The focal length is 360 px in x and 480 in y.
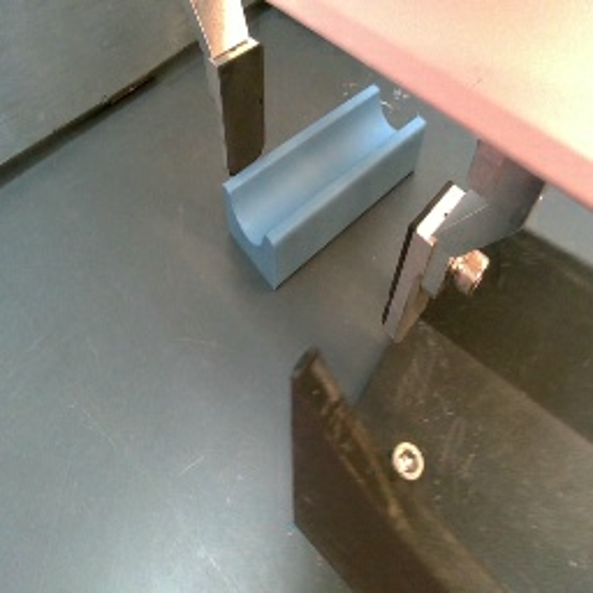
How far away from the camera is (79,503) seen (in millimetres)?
122

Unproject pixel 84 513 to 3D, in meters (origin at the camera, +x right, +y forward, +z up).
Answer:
(-0.069, 0.121, -0.054)

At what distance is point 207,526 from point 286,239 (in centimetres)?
8.6

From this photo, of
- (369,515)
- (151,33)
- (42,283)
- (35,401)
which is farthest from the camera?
(151,33)

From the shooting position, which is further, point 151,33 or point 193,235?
point 151,33

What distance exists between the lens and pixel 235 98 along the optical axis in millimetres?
141

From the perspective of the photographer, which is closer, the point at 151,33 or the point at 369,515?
the point at 369,515

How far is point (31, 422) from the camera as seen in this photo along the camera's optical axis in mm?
136

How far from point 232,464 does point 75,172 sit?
0.161 metres

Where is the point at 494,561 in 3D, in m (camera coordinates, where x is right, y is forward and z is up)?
(0.061, 0.106, -0.058)

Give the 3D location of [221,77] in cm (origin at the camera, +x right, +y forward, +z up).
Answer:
(-2.5, 13.4, 6.2)

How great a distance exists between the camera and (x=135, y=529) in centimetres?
11.9

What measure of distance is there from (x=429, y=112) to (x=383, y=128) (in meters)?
0.051

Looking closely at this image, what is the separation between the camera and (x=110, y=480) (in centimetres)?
12.6

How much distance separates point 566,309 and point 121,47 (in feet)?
0.855

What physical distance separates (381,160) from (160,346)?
119mm

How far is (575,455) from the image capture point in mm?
121

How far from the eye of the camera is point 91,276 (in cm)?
16.9

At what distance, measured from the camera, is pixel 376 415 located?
12.8cm

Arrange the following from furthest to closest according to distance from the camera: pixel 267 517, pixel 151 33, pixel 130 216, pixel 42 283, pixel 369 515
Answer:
pixel 151 33 → pixel 130 216 → pixel 42 283 → pixel 267 517 → pixel 369 515

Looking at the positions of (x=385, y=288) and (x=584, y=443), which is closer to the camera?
(x=584, y=443)

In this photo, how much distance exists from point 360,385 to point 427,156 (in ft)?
0.395

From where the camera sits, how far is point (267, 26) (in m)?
0.285
